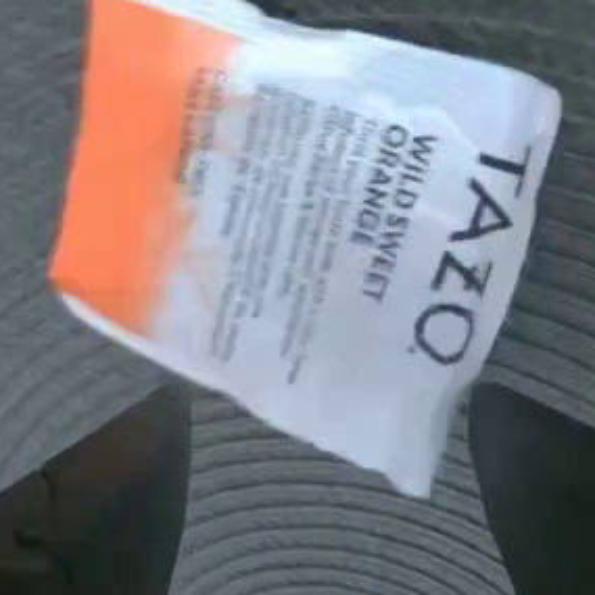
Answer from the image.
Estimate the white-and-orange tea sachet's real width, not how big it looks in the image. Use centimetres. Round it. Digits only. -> 8
